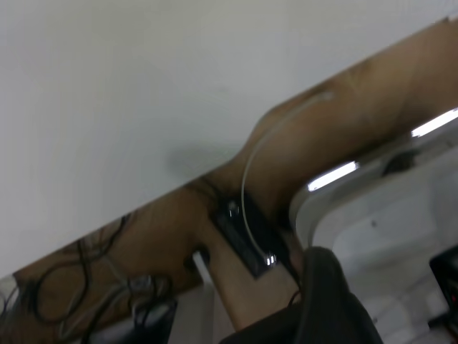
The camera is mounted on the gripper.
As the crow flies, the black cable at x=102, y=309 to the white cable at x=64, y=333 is 144 mm.
